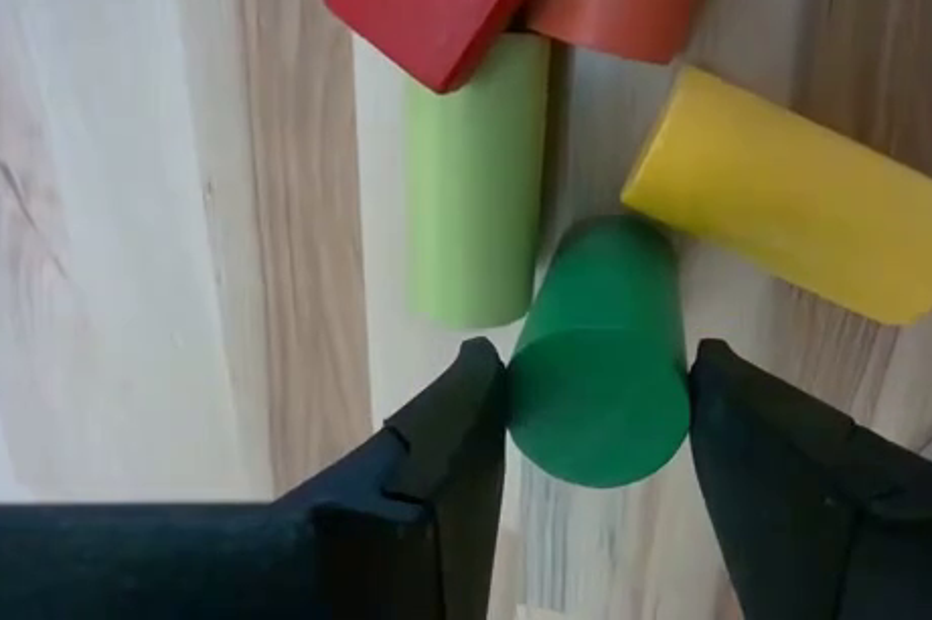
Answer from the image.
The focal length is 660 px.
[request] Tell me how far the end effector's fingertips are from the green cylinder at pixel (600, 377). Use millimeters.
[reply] 10 millimeters in a straight line.
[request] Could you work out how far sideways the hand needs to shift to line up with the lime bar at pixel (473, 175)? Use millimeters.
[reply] 22 millimeters to the left, roughly.
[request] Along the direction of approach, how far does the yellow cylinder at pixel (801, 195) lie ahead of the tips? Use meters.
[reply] The yellow cylinder at pixel (801, 195) is 0.017 meters ahead.
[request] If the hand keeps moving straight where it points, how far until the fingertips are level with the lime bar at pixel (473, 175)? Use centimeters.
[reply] 2.7 centimeters forward.
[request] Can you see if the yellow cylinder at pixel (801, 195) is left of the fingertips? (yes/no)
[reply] no
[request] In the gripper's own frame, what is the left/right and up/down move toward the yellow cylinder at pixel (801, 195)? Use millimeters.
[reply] Aligning the claw with the yellow cylinder at pixel (801, 195) in the gripper's own frame takes 37 millimeters to the right and 27 millimeters up.
